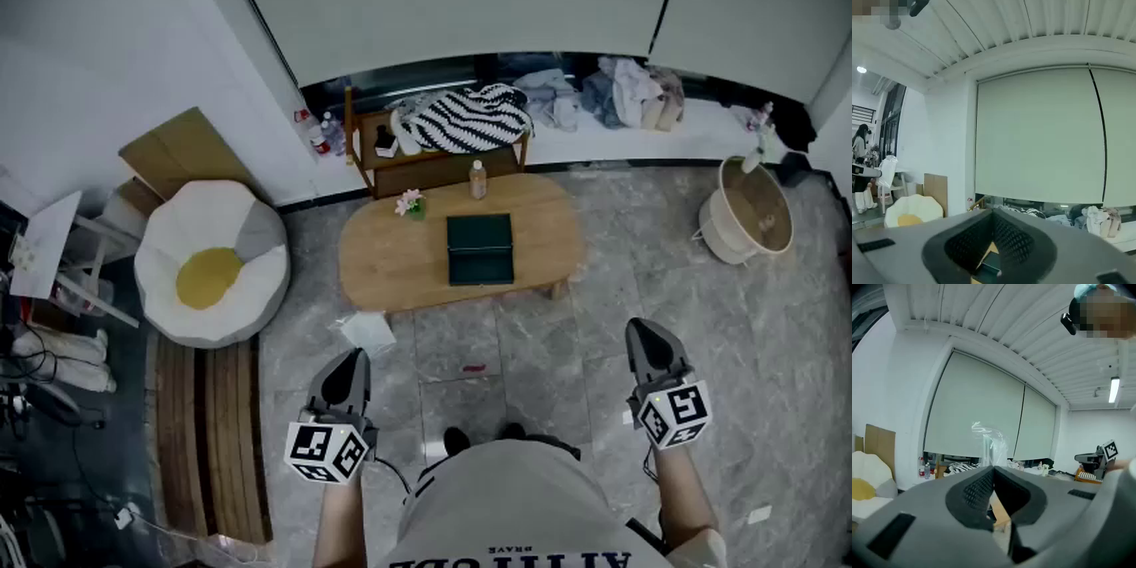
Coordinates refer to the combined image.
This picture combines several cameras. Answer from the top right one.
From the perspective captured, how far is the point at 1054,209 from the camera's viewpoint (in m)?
1.396

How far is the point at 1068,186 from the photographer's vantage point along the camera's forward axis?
3.618 feet

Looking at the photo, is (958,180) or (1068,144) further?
(958,180)

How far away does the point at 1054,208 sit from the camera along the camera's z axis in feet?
4.710

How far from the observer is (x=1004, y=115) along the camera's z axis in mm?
1576

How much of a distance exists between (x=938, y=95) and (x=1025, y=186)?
220.8 cm

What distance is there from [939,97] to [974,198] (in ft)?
6.215

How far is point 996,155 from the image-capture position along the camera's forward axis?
1.528 m

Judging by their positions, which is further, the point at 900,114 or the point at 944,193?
the point at 900,114

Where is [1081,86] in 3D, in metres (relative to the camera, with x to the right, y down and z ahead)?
(1.149, -0.777, 1.201)

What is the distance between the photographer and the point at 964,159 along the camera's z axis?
1.483 m

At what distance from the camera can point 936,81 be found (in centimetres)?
195.6

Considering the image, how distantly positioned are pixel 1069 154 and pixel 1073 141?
16.9 centimetres

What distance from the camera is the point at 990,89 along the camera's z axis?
174.4 cm

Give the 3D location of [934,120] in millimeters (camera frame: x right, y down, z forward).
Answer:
(-1078, -407, 1898)

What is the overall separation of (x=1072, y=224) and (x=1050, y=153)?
1.002 m

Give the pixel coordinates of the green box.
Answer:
[991, 263]

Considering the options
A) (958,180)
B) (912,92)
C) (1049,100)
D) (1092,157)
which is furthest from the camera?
(912,92)
